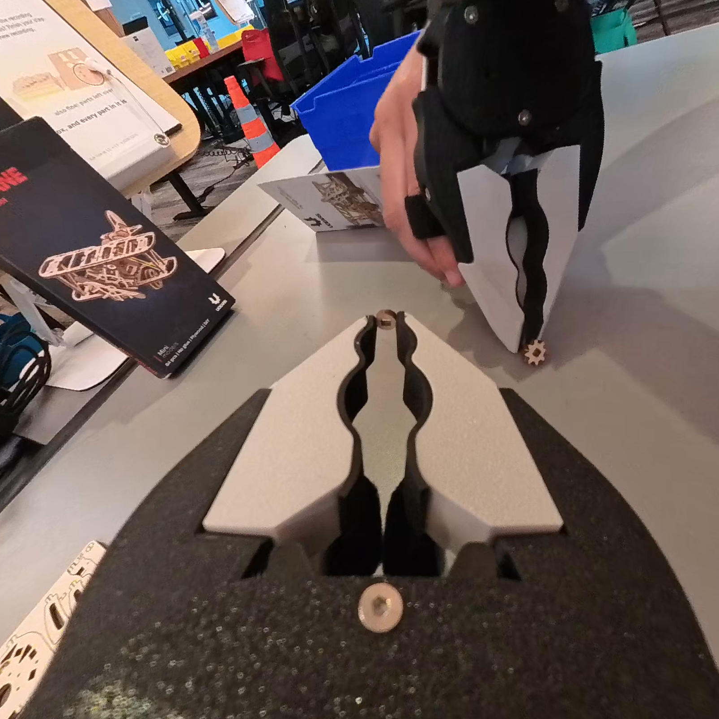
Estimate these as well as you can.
Prompt: Distance of the spot at pixel column 111, row 135 from the lens? Roughly is fine.
Response: Roughly 14 inches.

Prompt: Work out how far the spot at pixel column 32, row 446 is from the spot at pixel column 7, row 645. Roughly is fine.
Response: Roughly 7 inches.

Prompt: Next: the spot at pixel column 204, row 490 or the spot at pixel column 578, row 196, which is closer to the camera?
Response: The spot at pixel column 204, row 490 is closest.

